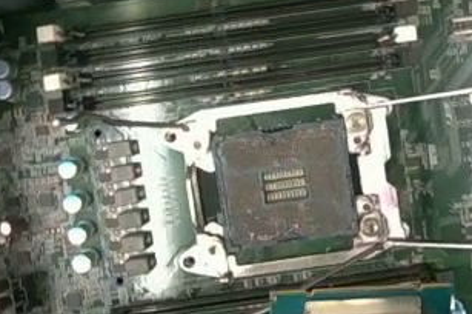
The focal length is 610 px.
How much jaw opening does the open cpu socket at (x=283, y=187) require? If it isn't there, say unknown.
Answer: I'd estimate 8.7 cm.
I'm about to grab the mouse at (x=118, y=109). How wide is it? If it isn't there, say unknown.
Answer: unknown
